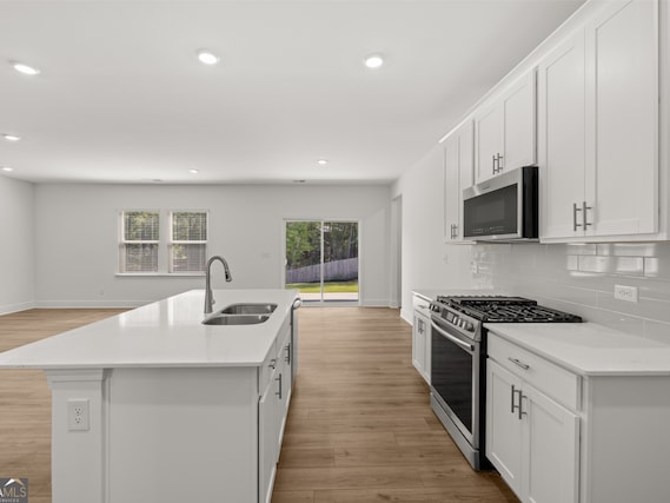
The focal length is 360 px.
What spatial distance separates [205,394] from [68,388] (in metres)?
0.54

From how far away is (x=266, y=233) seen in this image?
25.5 ft

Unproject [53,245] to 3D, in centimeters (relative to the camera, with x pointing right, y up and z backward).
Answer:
(-593, 12, -760)

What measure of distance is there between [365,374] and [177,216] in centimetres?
584

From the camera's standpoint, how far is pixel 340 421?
277 cm

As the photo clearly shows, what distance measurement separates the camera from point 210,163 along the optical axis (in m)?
5.80

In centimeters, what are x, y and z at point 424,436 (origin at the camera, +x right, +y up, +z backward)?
(62, -129, -256)

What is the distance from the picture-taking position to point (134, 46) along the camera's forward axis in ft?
8.00

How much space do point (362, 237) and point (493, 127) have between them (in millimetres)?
5244

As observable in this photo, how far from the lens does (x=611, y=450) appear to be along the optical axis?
1388 mm

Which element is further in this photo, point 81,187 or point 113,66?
point 81,187

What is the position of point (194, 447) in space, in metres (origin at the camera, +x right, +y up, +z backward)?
(-0.57, -0.79, -1.47)

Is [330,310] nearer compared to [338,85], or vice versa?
[338,85]

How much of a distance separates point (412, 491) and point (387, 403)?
108cm

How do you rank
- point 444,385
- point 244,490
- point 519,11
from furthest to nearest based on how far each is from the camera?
point 444,385, point 519,11, point 244,490

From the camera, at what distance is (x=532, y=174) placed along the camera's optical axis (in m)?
2.17

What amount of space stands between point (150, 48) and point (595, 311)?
3.26 m

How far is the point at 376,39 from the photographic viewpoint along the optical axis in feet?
7.76

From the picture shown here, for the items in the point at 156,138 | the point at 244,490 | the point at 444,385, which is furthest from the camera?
the point at 156,138

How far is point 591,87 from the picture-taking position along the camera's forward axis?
1712 mm

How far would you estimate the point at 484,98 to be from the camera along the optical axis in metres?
2.86

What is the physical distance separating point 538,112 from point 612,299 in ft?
3.68

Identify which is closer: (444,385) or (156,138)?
(444,385)
